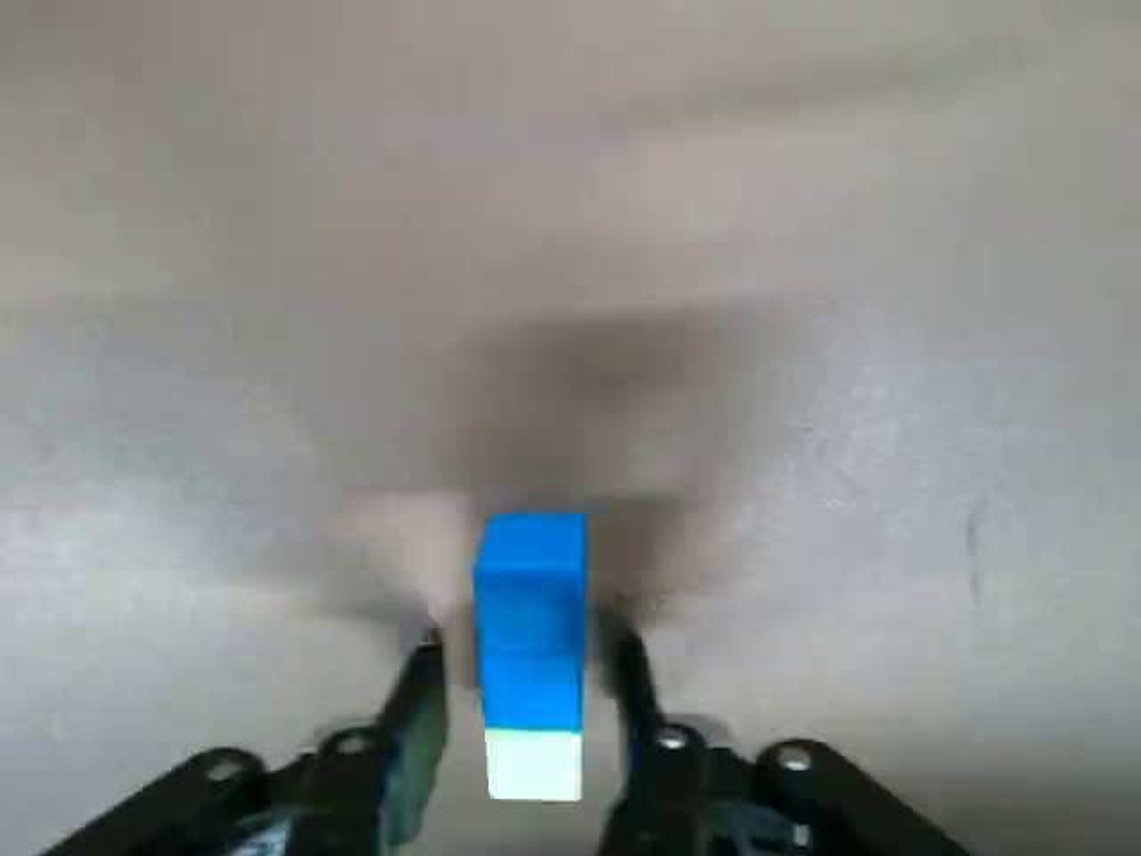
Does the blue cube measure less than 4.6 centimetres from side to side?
yes
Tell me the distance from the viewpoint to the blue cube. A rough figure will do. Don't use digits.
twelve centimetres
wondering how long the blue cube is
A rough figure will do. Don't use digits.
six centimetres
